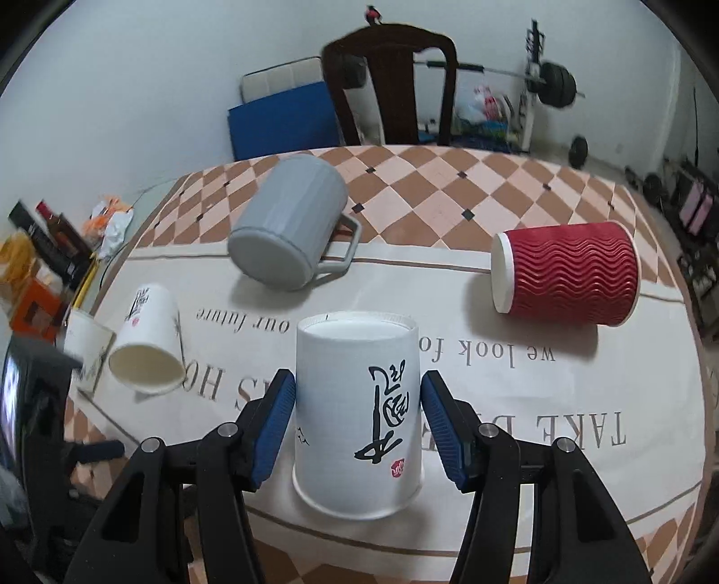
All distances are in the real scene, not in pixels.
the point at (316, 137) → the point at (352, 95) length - 123.7 cm
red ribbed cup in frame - True
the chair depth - 68.7 cm
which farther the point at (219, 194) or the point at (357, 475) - The point at (219, 194)
